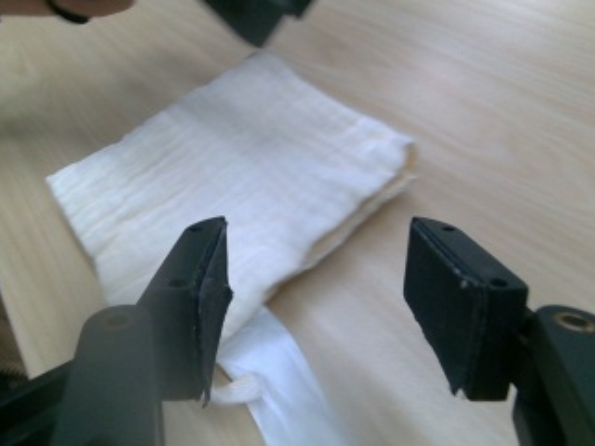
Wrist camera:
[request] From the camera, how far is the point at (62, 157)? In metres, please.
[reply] 0.257 metres.
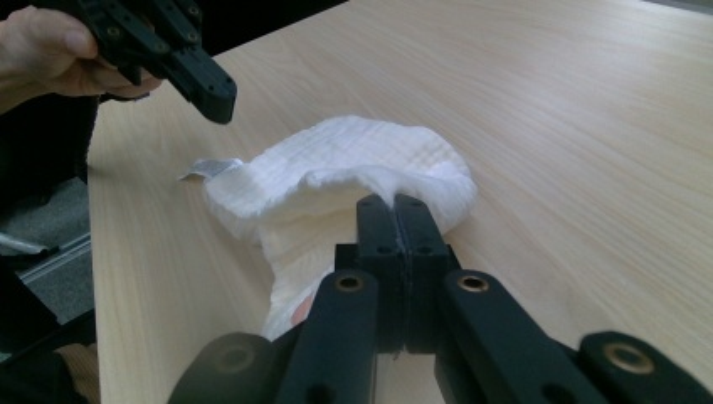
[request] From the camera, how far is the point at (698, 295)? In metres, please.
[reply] 0.190 metres.
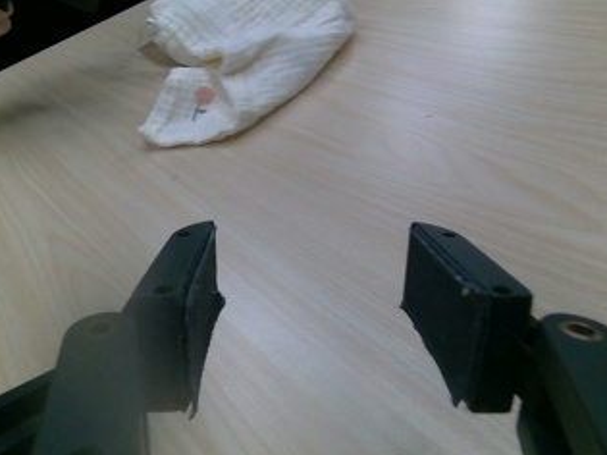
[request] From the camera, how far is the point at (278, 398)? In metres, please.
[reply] 0.153 metres.
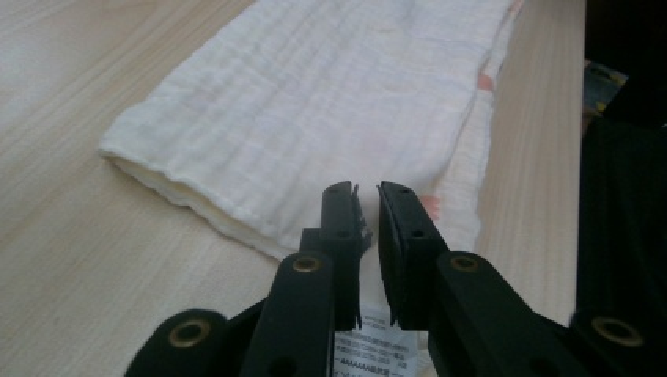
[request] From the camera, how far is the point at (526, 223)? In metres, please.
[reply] 0.156 metres.
